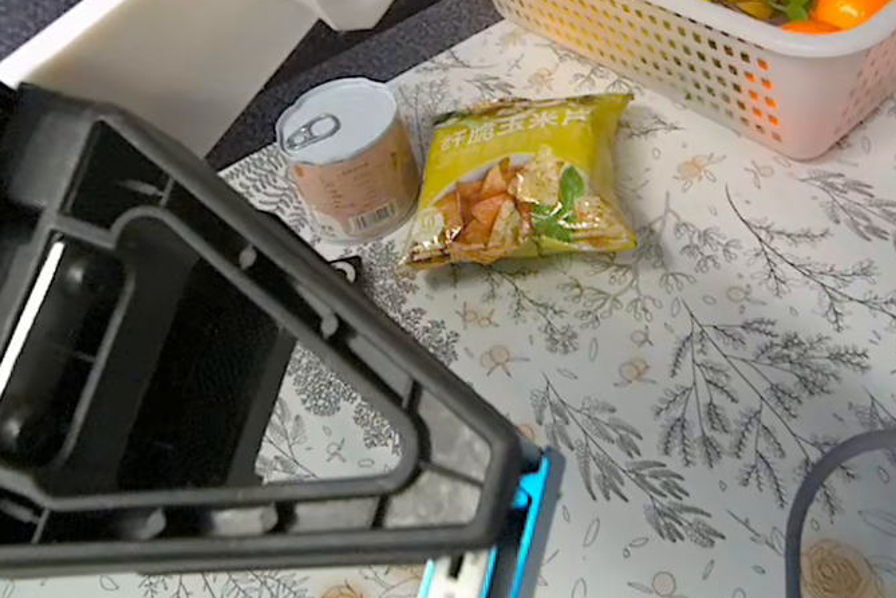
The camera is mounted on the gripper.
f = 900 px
the can how wide
Give it in m. Leave out the unit. 0.072
